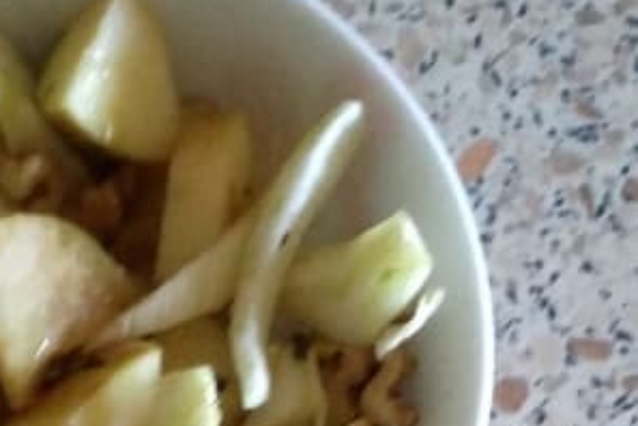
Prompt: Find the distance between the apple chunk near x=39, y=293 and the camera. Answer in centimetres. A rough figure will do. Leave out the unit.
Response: 46

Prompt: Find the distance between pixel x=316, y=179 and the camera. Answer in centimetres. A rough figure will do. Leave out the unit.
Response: 48

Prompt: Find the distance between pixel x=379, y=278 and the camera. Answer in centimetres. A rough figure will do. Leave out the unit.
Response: 47

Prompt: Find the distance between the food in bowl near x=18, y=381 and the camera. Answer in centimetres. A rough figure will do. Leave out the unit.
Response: 46

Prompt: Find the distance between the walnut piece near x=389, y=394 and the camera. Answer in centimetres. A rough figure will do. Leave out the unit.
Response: 48

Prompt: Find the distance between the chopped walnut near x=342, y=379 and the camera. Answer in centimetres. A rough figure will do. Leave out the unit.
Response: 48

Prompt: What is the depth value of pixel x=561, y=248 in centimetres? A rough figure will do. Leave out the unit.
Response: 56

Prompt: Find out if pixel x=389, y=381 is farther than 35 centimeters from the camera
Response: yes

